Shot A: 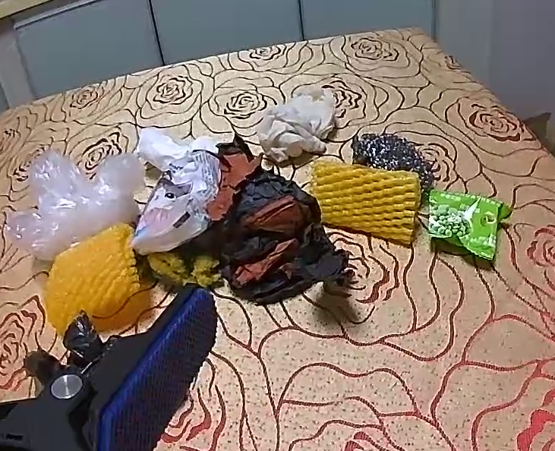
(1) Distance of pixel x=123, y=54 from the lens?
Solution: 106.0 centimeters
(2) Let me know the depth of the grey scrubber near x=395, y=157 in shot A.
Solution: 31.8 centimeters
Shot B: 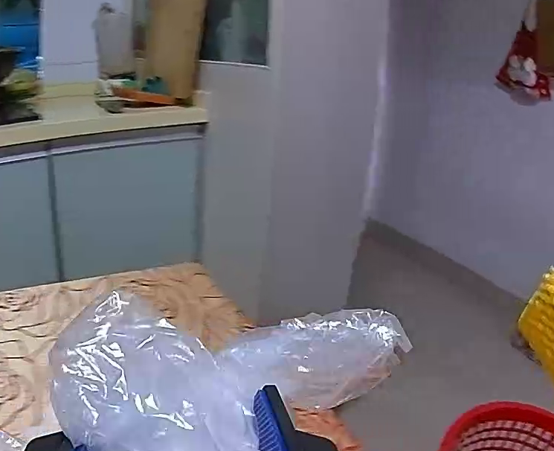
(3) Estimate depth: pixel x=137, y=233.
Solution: 109.3 centimeters
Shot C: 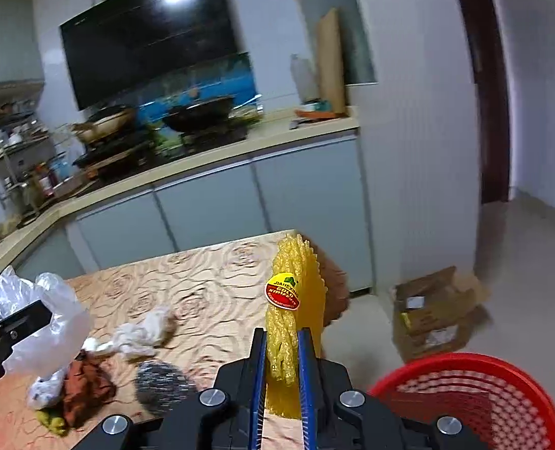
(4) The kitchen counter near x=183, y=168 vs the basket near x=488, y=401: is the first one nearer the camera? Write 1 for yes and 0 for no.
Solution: 0
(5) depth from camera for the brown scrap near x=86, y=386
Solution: 27.0 centimeters
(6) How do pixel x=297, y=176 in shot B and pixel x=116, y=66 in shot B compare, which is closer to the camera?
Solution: pixel x=297, y=176 in shot B
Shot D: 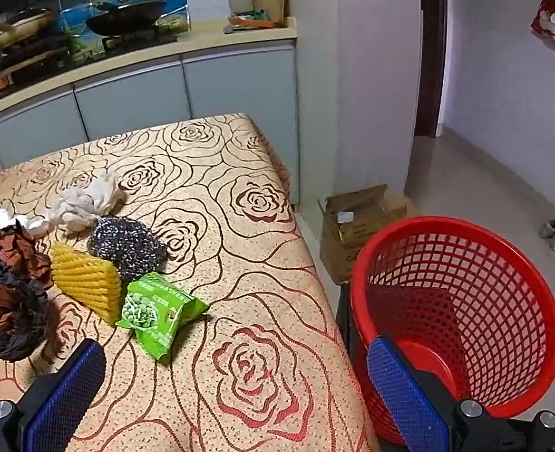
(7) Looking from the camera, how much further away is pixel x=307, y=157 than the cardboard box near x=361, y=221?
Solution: 19.0 centimeters
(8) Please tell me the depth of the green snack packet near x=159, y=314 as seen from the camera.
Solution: 19.3 centimeters
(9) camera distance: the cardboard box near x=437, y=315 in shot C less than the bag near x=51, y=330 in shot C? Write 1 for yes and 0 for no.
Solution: 0
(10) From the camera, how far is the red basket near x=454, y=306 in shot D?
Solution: 33.7 centimeters
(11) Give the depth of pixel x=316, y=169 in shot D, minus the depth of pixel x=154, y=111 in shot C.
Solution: -30.8 centimeters
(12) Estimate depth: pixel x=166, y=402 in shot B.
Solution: 8.6 centimeters
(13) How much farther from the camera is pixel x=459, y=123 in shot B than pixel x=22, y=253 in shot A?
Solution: 167.4 centimeters
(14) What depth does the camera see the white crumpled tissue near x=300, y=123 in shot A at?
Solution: 38.6 centimeters
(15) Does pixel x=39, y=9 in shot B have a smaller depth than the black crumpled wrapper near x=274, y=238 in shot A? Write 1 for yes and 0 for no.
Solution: 0
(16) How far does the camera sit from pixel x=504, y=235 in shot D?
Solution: 129.6 centimeters
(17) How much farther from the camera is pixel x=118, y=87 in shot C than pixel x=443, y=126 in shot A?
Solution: 87.1 centimeters
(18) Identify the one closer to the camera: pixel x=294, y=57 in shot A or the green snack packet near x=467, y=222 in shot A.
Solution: the green snack packet near x=467, y=222 in shot A
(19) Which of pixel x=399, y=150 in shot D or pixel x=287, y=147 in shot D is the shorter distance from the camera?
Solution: pixel x=399, y=150 in shot D
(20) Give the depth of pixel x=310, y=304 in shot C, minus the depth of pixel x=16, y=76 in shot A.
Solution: -89.8 centimeters
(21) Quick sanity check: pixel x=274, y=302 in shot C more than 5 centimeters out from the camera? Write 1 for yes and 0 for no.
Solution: 1
